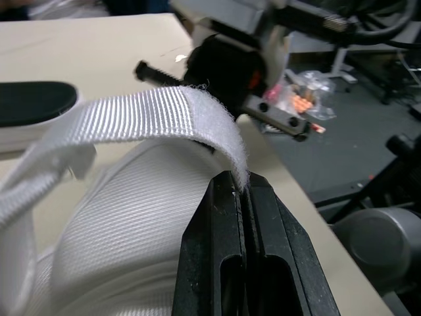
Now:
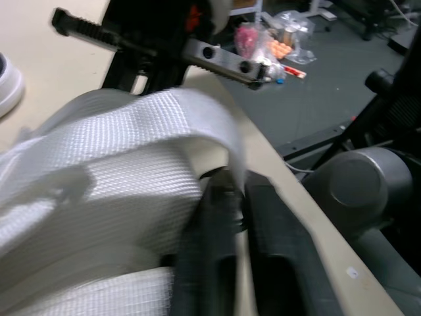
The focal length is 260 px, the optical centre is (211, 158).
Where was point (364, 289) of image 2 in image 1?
out of view
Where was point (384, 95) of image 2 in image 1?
[405, 159]
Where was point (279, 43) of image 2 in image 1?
[301, 98]
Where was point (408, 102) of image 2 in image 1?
out of view
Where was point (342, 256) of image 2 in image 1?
[370, 306]
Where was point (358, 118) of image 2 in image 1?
[377, 178]
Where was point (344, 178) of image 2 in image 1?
[365, 235]
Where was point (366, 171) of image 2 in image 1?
[388, 230]
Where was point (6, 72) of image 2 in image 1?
[78, 102]
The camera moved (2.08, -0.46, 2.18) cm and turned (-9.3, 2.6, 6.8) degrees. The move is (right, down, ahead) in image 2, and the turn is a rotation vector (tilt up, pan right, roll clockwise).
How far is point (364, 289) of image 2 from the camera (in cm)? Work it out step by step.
Same point in image 1: out of view, so can't triangulate
Depth ≈ 13.1 cm
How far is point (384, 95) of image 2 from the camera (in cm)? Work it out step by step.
Same point in image 1: (405, 159)
Lens distortion: small
Without the rotation = (405, 159) rotated by (9.3, -2.6, -6.8) degrees = (387, 95)
Disparity in x = 387 − 384 = 3 px, too small to triangulate
Depth ≈ 51.4 cm
